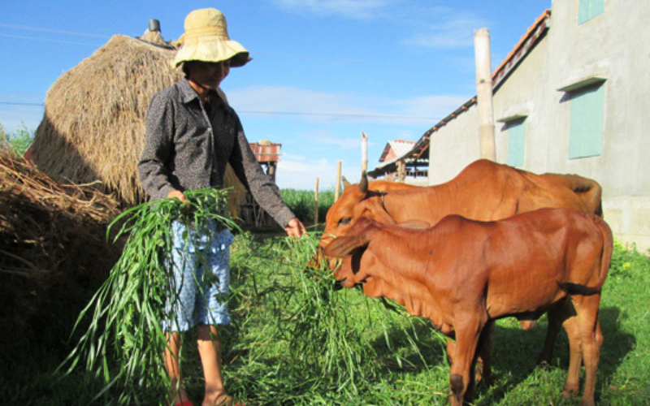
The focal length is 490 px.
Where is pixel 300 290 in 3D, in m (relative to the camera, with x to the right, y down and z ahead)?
(-0.16, 0.55, 3.09)

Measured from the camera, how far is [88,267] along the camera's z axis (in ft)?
14.9

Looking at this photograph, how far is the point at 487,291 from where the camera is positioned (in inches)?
110

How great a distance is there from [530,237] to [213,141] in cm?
198

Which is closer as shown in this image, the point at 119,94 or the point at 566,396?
the point at 566,396

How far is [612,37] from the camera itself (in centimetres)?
945

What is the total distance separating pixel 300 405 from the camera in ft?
9.72

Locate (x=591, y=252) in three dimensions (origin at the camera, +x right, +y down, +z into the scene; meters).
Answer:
(1.63, 0.30, 3.02)

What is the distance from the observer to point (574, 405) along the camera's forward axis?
3.23 meters

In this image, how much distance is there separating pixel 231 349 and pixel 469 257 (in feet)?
6.20

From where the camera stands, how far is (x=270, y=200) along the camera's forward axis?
3.34m

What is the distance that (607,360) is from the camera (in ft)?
13.2

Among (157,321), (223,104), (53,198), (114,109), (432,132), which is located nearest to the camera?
(157,321)

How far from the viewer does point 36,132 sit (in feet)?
27.0

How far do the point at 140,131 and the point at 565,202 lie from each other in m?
6.52

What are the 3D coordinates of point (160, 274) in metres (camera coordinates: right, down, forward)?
(-0.84, 0.36, 2.53)

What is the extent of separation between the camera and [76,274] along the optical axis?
4.39 m

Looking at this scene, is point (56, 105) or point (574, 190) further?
point (56, 105)

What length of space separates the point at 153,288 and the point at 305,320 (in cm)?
99

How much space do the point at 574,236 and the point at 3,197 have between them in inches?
147

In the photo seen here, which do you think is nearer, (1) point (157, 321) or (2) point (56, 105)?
(1) point (157, 321)

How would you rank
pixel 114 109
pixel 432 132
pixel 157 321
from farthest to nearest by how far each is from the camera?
1. pixel 432 132
2. pixel 114 109
3. pixel 157 321

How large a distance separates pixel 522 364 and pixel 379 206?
1.77m
